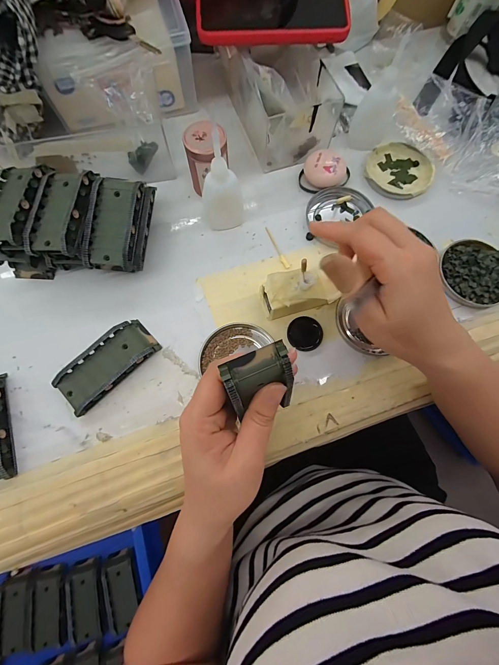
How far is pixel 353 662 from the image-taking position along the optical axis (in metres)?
0.16

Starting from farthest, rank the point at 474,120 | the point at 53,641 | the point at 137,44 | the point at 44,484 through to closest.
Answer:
the point at 53,641 → the point at 474,120 → the point at 137,44 → the point at 44,484

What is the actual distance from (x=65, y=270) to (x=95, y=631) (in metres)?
0.51

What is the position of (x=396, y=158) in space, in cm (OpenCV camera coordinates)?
(18.7, -22.3, 37.1)

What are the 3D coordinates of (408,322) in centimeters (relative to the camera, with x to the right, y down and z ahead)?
(11.2, -0.7, 20.4)

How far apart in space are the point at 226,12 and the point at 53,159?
1.014 feet

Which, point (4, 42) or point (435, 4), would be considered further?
point (435, 4)

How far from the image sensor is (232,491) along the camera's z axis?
190 millimetres

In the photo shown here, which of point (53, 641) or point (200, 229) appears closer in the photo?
point (200, 229)

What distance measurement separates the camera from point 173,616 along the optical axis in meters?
0.23

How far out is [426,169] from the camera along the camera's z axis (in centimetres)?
36.0

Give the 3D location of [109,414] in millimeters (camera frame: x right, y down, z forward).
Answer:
(-136, 80, 282)

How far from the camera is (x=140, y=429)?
27.8cm

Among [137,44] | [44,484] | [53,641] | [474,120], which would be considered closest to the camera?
[44,484]

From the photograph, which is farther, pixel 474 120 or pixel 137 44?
pixel 474 120

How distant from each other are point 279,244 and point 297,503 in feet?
0.98

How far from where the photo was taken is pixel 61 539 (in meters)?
0.25

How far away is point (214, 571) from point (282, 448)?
11.5cm

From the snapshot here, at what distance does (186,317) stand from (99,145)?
0.25 meters

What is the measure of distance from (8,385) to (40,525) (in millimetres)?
133

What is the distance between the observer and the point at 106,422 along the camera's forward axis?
11.05 inches

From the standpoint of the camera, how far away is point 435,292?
0.649ft

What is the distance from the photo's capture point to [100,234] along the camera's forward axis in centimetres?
28.1
